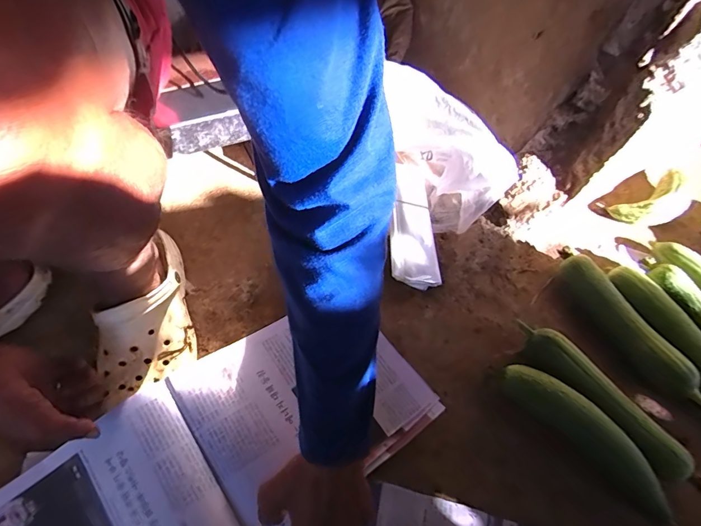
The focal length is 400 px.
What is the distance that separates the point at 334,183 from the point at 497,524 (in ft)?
1.46

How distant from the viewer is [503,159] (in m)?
0.62

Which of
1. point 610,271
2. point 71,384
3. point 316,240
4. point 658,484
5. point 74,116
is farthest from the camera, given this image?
point 610,271

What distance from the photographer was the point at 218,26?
0.609 ft

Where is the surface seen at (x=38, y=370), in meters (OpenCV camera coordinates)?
(-0.316, 0.109, 0.372)

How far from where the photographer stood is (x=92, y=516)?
0.39m

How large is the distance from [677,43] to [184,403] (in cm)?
72.1

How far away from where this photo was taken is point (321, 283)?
0.30m

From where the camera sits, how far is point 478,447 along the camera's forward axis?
499 millimetres

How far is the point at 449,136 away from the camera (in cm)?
63.8

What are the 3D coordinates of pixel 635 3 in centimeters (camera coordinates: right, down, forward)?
(33.0, -30.4, 49.6)

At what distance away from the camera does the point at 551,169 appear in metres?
0.65

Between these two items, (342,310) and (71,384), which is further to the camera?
(71,384)

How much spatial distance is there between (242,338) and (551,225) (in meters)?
0.53

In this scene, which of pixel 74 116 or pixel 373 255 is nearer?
pixel 74 116

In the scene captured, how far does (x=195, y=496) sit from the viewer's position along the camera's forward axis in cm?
40.4

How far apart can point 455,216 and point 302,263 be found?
0.44 meters

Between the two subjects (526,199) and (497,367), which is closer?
(497,367)

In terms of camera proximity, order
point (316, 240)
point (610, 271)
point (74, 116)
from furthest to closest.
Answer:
point (610, 271), point (316, 240), point (74, 116)

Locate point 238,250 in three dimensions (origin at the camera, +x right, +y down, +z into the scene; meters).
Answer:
(-0.174, -0.020, 0.593)

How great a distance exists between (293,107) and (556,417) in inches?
19.34

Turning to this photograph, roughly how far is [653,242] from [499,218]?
247mm

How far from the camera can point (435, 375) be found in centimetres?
54.3
